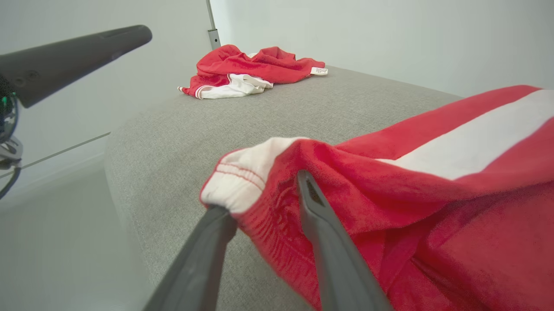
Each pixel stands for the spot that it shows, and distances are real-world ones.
Measured point to point, the point at (x=268, y=54) and the point at (x=60, y=50) are 33.3 centimetres apart.
From the camera's viewpoint, the closer of the point at (x=487, y=135) and the point at (x=268, y=54) is the point at (x=487, y=135).
The range from the camera to the point at (x=271, y=172) is 10.2 centimetres.
Looking at the point at (x=63, y=67) and the point at (x=465, y=113), the camera sits closer to the point at (x=63, y=67).
Depth-wise, of the point at (x=60, y=50) and the point at (x=209, y=129), the nearer is the point at (x=60, y=50).
As the crow flies, the point at (x=465, y=113) to the point at (x=209, y=129) is 28.0 centimetres.
